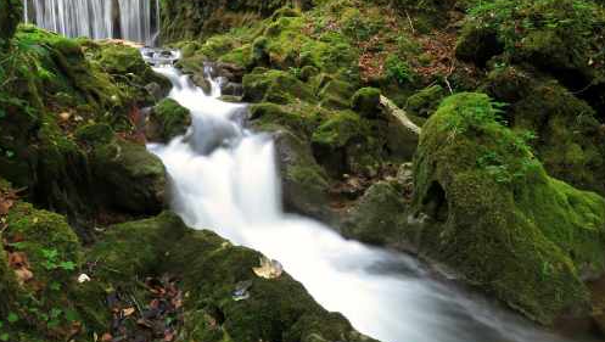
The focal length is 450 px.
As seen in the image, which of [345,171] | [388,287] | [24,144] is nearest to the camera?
[24,144]

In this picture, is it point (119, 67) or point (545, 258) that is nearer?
point (545, 258)

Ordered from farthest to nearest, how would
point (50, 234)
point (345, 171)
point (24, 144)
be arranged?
1. point (345, 171)
2. point (24, 144)
3. point (50, 234)

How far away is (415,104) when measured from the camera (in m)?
8.45

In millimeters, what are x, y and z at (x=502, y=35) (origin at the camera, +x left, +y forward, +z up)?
(-3695, 8142, 2499)

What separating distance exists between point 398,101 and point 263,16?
345 inches

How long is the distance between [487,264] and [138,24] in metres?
17.7

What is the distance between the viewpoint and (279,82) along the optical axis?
8.72 meters

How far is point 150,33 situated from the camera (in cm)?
1888

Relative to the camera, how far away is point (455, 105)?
18.5 ft

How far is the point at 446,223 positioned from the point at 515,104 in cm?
361

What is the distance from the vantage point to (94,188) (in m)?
5.19

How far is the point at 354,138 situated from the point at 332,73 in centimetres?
263

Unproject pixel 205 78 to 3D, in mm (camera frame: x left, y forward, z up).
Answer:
(2165, 10038, 2066)

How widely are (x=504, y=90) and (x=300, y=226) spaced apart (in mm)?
4308

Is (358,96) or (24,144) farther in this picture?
(358,96)

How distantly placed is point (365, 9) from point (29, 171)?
32.4 ft

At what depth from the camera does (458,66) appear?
29.3ft

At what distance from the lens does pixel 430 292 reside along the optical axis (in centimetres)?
499

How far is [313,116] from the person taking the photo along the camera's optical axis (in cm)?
775

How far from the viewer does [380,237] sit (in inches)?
227

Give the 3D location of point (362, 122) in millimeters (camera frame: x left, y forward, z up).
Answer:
(-1023, 7639, 834)

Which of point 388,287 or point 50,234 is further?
point 388,287
